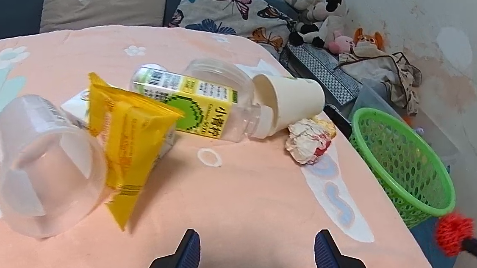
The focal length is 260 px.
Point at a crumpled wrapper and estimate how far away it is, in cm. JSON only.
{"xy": [309, 140], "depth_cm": 29.5}
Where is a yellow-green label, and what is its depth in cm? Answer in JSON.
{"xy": [193, 106], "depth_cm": 26.1}
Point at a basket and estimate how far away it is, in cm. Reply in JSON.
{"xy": [405, 157], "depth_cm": 54.6}
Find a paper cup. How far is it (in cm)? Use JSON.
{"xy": [290, 102], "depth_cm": 29.4}
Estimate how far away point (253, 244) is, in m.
0.22
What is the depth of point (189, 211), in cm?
22.1
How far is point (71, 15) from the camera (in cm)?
74.1
